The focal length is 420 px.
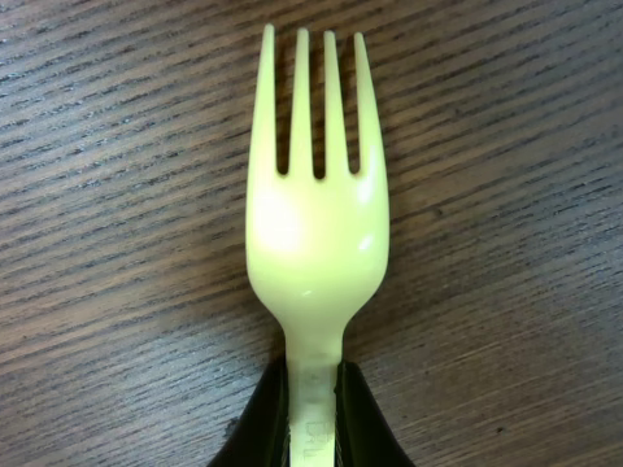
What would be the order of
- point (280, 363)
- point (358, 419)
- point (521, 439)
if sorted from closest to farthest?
point (358, 419), point (280, 363), point (521, 439)

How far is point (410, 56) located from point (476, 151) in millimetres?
23

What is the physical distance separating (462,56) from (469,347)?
0.065 metres

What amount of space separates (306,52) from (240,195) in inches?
1.13

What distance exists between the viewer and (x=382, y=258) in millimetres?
82

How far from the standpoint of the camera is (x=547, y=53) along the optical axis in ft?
0.255

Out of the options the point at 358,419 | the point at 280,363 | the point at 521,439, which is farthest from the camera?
the point at 521,439

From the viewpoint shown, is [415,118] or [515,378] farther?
[515,378]

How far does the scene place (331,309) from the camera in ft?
0.270

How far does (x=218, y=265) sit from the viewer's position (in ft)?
0.285

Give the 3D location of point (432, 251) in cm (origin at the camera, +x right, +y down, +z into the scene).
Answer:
(2.6, 0.4, 9.0)

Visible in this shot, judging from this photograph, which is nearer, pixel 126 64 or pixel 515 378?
pixel 126 64

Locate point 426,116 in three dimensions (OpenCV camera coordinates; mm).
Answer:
(22, -22, 80)

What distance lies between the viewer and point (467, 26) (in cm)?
7.5

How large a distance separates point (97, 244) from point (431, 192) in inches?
2.65

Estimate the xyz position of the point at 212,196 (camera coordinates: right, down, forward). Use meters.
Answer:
(-0.019, -0.007, 0.082)

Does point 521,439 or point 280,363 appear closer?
point 280,363

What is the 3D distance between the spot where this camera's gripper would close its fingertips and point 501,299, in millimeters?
48

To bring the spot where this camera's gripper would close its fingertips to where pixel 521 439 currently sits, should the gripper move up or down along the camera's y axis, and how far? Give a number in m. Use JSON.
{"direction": "down", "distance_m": 0.022}

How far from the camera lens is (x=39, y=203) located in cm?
7.9

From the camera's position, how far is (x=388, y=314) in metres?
0.095

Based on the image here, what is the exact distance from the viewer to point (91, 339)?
90 millimetres

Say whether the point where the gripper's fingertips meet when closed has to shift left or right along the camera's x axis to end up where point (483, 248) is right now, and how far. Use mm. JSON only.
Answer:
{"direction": "right", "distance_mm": 37}

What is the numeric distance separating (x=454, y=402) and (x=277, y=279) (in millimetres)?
61

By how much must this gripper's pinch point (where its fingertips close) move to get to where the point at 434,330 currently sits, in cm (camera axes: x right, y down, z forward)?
(2.8, -1.1, 0.2)

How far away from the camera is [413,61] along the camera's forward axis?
76 millimetres

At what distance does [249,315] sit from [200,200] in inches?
1.08
